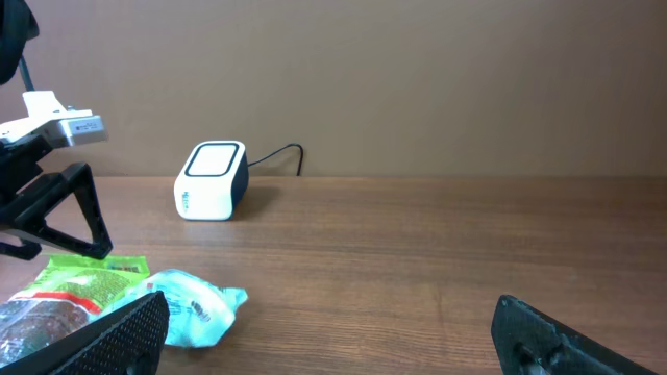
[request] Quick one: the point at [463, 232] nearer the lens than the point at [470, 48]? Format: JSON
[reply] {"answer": true}
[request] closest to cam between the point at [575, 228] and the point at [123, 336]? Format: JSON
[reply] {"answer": "point at [123, 336]"}
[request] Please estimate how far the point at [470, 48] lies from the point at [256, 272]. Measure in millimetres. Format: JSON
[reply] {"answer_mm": 453}
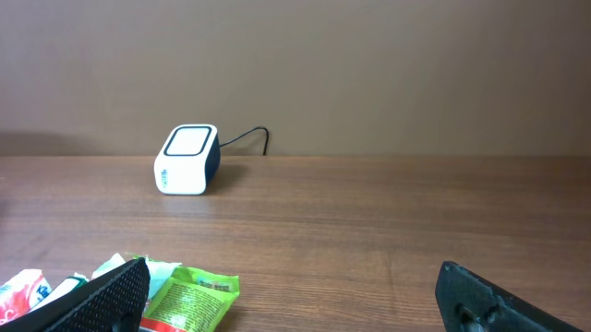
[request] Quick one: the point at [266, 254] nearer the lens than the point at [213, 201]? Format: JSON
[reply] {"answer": true}
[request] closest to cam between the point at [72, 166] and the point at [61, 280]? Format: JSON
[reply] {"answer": "point at [61, 280]"}
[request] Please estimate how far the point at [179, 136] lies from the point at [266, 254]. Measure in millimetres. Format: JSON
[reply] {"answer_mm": 293}
